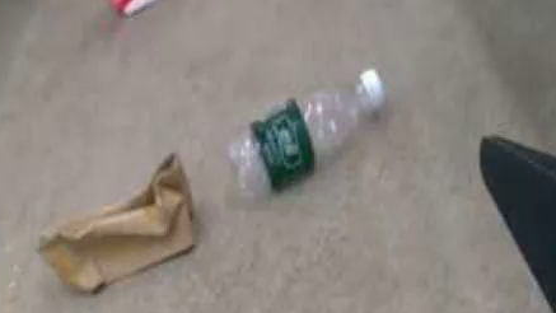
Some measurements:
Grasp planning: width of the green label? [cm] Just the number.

5.1

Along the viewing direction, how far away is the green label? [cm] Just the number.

64.6

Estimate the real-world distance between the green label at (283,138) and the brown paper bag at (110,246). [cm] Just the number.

20.6

